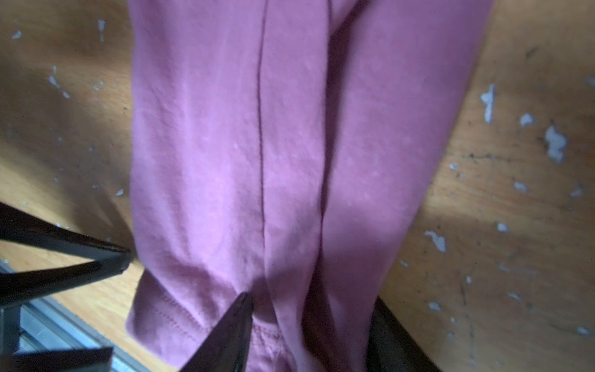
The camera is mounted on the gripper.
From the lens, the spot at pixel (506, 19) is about 71 mm away.
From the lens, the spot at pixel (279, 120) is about 82 mm away.
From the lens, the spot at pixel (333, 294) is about 89 mm away.
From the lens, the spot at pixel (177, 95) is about 100 mm away.
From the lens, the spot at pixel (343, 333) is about 88 mm away.
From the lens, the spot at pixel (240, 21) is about 81 mm away.
